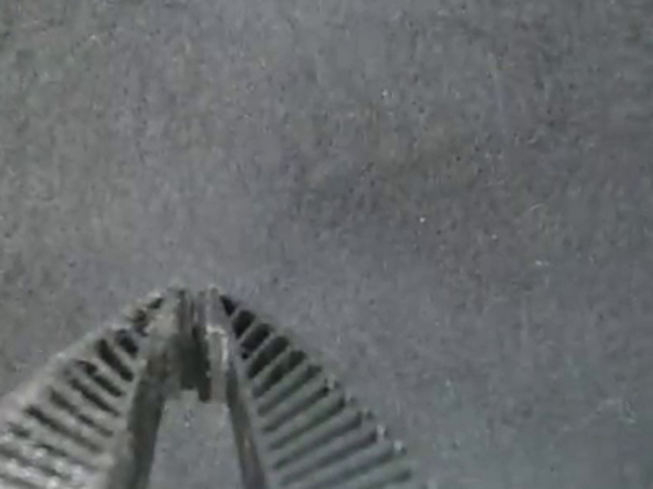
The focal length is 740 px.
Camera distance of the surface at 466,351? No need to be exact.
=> 16 centimetres
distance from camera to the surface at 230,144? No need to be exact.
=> 15 centimetres
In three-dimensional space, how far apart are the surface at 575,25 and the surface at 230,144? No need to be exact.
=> 7 centimetres
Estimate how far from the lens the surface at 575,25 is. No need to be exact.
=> 15 centimetres
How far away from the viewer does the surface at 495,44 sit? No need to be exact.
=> 15 centimetres
